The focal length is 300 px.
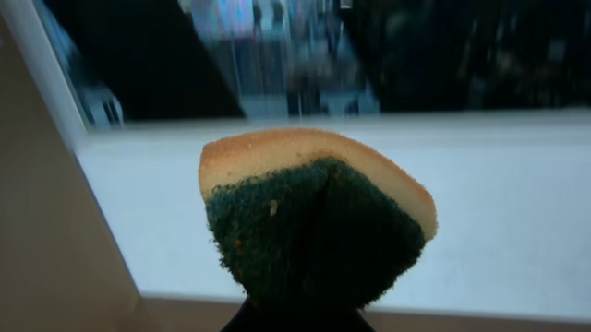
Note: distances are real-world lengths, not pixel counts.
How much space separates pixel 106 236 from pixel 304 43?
501mm

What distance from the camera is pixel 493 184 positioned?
0.432m

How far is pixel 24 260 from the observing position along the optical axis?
428 mm

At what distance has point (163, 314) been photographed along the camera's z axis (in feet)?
1.963

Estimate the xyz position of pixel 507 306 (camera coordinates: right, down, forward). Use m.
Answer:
(0.373, 0.250, 0.529)

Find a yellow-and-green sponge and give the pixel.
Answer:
(314, 221)

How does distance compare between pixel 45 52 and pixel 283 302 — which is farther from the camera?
pixel 45 52

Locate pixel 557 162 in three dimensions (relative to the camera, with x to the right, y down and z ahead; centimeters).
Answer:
(35.5, -0.5, 40.5)

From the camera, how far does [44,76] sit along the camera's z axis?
0.439 metres

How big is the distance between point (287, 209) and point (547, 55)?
490mm

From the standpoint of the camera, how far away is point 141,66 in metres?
0.461

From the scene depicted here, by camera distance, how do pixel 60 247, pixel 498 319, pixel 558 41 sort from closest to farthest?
pixel 558 41 → pixel 60 247 → pixel 498 319

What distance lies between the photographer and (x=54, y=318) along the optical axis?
464 millimetres

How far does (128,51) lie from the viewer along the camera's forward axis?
453mm

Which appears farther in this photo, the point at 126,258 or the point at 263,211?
the point at 126,258

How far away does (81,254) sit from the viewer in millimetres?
513

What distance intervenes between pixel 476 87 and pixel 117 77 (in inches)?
21.19

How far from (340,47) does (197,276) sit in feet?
1.672
